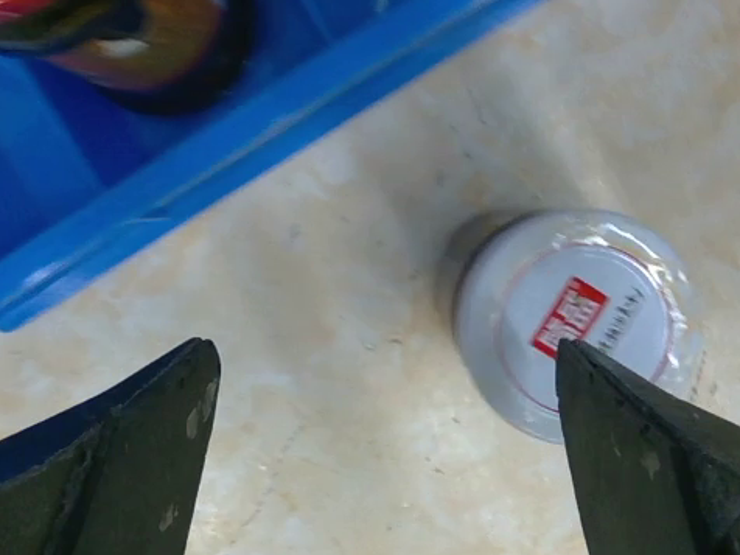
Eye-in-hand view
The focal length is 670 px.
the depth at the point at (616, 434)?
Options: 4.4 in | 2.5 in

4.4 in

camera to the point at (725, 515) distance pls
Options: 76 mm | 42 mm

76 mm

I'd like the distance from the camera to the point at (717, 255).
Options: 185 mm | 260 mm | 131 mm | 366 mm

260 mm

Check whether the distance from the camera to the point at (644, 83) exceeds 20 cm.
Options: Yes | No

Yes

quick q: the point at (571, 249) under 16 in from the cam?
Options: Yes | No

Yes

